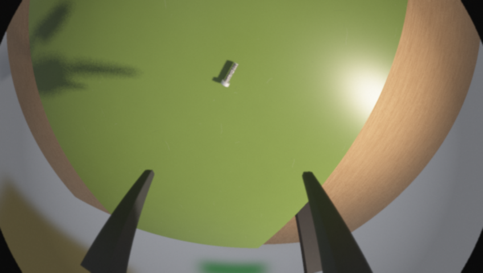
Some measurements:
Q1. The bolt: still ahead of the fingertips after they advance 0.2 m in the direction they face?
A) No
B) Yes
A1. A

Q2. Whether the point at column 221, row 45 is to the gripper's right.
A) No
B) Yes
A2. A

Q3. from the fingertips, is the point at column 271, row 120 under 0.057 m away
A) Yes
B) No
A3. B

